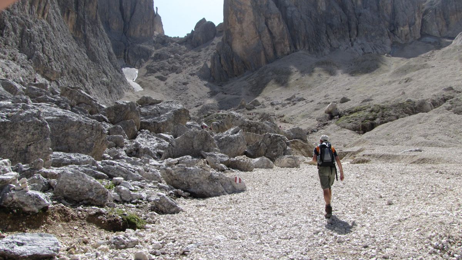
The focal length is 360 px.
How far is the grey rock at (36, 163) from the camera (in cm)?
849.2
